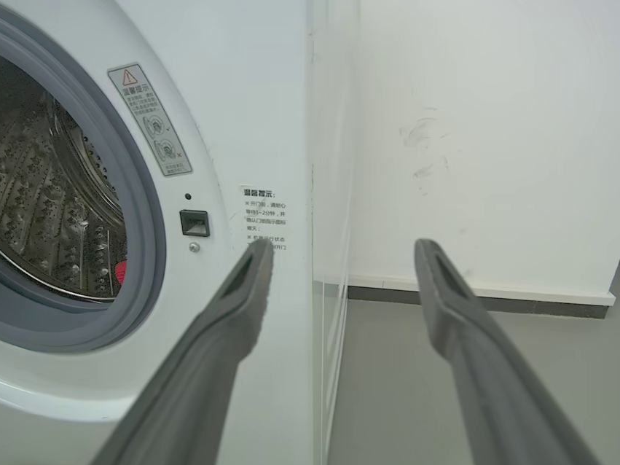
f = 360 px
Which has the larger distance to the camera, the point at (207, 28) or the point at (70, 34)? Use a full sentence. From the camera's viewpoint, the farther of the point at (207, 28) and the point at (70, 34) is the point at (70, 34).
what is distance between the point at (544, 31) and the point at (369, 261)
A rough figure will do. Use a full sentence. The point at (369, 261) lies at a distance from the point at (544, 31) of about 64 centimetres.
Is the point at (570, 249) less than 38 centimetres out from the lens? no
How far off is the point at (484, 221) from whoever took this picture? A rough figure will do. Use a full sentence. The picture puts the point at (484, 221) at a depth of 84 centimetres.
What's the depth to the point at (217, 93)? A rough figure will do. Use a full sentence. The camera is separated from the point at (217, 93) by 23 centimetres.
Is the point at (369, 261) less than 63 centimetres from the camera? no
